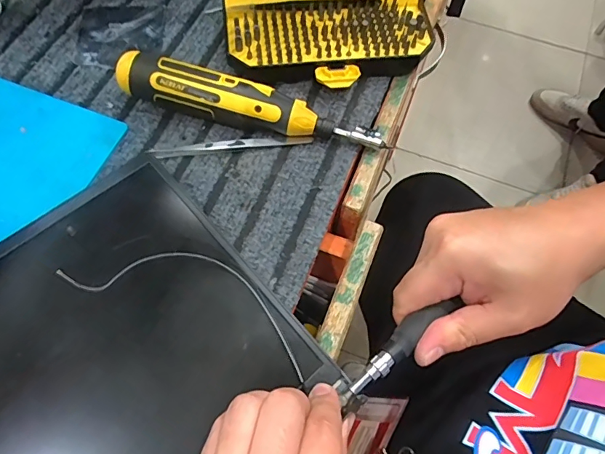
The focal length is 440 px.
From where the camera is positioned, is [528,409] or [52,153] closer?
[528,409]

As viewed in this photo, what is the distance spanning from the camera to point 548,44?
1541mm

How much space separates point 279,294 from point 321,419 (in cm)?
10.0

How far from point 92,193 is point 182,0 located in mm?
238

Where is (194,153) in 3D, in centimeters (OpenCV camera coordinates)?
(-8.8, -6.0, 36.3)

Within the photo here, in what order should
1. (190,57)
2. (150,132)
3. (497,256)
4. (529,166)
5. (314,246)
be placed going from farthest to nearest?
(529,166), (190,57), (150,132), (314,246), (497,256)

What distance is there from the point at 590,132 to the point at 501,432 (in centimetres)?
131.6

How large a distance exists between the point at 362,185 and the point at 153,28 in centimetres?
25.3

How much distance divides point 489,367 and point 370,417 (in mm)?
119

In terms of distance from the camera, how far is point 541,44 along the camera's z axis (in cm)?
154.5

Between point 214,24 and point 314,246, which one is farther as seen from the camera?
point 214,24

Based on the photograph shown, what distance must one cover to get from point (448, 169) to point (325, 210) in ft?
3.467

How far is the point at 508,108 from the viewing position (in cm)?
141.7

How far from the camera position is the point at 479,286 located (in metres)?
0.277

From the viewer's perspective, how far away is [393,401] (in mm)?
369

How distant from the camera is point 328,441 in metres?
0.227

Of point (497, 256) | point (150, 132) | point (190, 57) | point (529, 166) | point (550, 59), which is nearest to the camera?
point (497, 256)

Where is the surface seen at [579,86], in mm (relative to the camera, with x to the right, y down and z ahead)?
(919, -465, 1481)

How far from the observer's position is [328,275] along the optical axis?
41.0 cm

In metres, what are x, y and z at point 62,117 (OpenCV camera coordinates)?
(-0.202, -0.092, 0.376)

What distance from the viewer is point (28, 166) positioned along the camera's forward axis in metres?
0.357

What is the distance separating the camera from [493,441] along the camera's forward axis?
0.283 metres

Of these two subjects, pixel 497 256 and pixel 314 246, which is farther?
pixel 314 246
